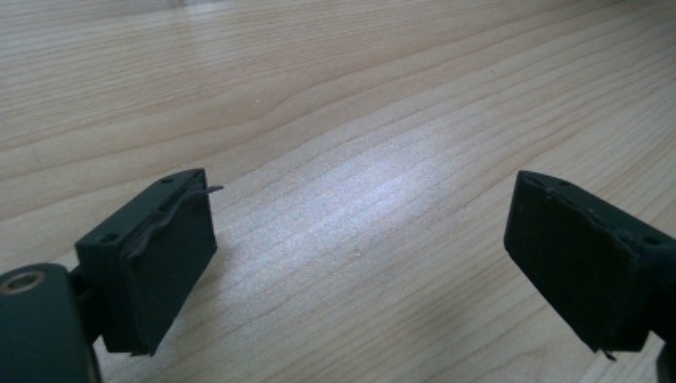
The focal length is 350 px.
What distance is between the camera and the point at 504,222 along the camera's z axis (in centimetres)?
13.7

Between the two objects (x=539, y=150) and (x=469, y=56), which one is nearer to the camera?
(x=539, y=150)

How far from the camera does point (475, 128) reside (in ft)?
0.52

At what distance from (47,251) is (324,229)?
0.276 ft

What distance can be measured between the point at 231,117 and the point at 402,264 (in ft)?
0.28

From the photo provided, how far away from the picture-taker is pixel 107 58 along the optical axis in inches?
5.39

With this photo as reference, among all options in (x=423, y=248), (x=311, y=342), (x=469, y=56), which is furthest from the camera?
(x=469, y=56)

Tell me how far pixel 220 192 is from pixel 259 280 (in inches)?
1.33

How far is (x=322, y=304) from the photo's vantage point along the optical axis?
11.0cm

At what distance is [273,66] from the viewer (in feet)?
0.49

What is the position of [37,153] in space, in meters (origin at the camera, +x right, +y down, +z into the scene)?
(-0.100, -0.013, 0.114)

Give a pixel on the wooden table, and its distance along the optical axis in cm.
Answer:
[335, 120], 14.4 cm

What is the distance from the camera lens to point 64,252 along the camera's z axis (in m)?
0.10

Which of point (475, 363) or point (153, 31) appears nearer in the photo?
point (475, 363)

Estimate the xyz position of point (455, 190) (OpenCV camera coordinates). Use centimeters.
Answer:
(4.7, 0.0, 13.9)

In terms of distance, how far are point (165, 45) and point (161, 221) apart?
0.11 metres

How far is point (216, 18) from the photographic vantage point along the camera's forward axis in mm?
157

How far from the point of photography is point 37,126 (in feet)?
0.39
